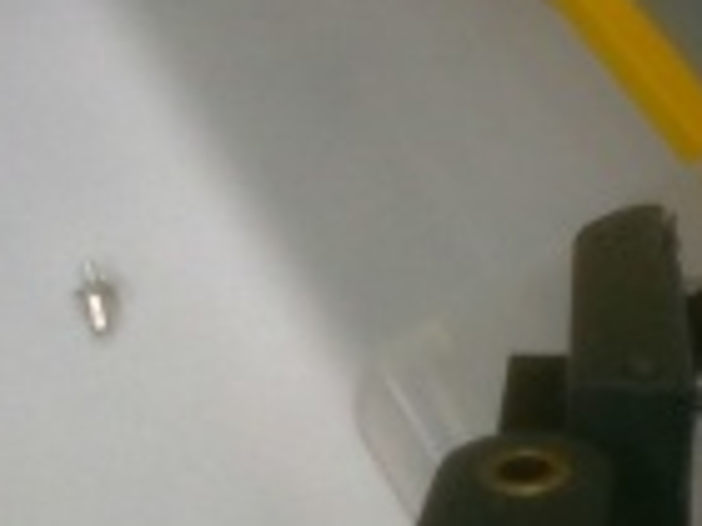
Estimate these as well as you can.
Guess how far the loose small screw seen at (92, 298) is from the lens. ~10.7 inches
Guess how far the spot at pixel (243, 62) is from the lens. ~11.7 inches
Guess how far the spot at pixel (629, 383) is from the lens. ~3.0 inches
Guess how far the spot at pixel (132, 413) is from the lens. ~10.3 inches
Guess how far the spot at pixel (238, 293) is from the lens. ~10.7 inches
